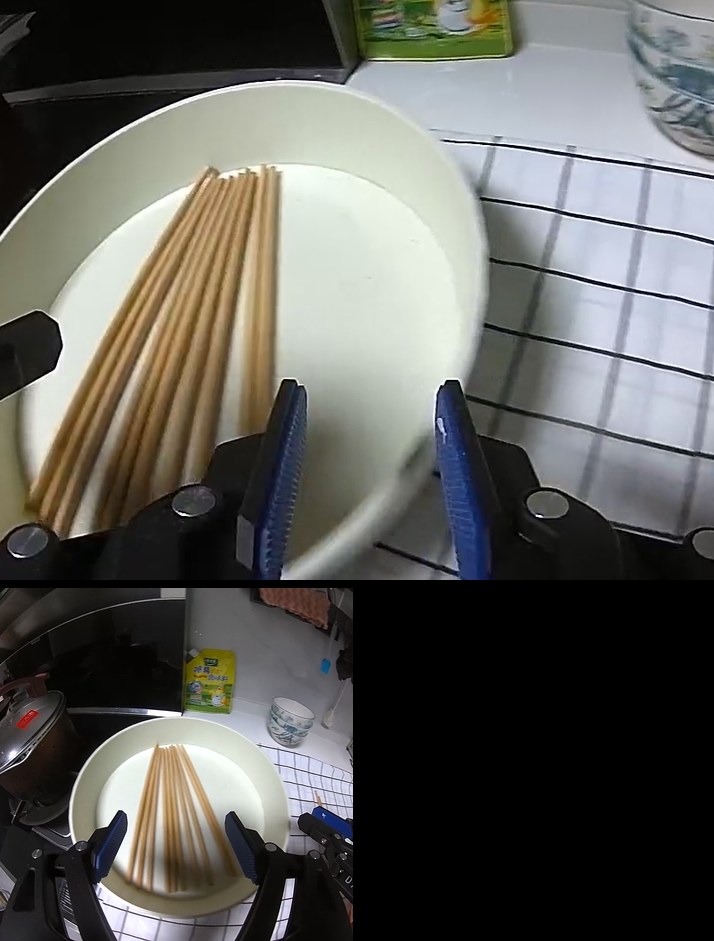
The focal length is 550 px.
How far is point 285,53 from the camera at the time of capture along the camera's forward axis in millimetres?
434

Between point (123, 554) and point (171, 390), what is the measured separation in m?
0.202

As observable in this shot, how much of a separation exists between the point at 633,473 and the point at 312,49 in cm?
38.4

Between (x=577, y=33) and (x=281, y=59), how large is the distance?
0.249 m

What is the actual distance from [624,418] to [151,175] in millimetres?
312

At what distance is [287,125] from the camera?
0.313 metres

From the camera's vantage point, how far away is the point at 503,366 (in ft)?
0.827

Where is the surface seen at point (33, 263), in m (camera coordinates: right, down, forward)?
(-0.208, -0.016, 0.309)

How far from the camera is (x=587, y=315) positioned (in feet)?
0.832

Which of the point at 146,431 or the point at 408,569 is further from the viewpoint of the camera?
the point at 146,431

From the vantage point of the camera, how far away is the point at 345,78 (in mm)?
432

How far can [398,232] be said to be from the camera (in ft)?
0.931

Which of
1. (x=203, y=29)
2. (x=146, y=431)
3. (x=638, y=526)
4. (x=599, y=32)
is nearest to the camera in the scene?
(x=638, y=526)

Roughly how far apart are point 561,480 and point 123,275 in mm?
272

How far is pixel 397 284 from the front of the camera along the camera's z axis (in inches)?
10.43

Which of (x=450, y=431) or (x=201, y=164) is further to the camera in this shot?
(x=201, y=164)

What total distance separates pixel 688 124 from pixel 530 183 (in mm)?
105

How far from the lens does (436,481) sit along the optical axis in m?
0.229

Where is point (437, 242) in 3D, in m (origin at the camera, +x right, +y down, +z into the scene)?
(0.040, -0.024, 0.272)

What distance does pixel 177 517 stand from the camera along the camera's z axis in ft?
0.248

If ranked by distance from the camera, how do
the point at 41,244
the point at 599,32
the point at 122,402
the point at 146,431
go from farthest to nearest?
the point at 599,32
the point at 41,244
the point at 122,402
the point at 146,431

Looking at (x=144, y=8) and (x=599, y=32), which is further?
(x=144, y=8)

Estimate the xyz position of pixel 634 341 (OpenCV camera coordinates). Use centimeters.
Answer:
(13.3, 2.5, 23.9)
